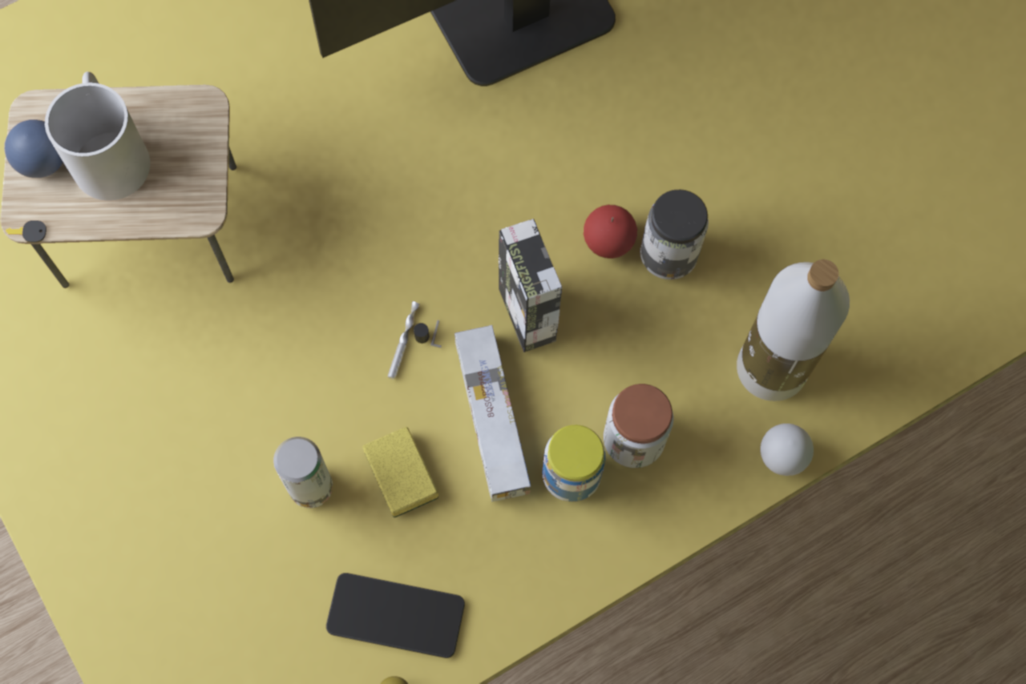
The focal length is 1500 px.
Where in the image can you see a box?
(528,285)

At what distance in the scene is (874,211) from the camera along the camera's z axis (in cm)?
192.3

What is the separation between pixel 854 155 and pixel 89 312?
3.267 feet

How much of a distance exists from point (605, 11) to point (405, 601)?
828mm

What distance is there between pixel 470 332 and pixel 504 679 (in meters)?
0.939

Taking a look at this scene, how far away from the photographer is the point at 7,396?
1829 mm

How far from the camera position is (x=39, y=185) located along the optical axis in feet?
5.655

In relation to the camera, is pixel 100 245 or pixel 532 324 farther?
pixel 100 245

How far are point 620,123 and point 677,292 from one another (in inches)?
9.70

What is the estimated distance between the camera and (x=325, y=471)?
5.613 feet

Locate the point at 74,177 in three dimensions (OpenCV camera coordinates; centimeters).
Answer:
(-49.5, -18.6, 169.1)

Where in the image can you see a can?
[303,472]

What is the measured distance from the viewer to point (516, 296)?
1.749 meters

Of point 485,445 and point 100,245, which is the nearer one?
point 485,445

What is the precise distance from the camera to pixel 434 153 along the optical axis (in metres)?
1.944

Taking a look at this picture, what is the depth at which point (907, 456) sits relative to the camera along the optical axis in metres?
2.692

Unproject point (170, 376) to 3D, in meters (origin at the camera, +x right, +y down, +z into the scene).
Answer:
(-0.421, 0.042, 1.840)

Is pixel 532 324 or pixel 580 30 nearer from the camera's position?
pixel 532 324

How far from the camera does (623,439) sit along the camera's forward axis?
1718 millimetres
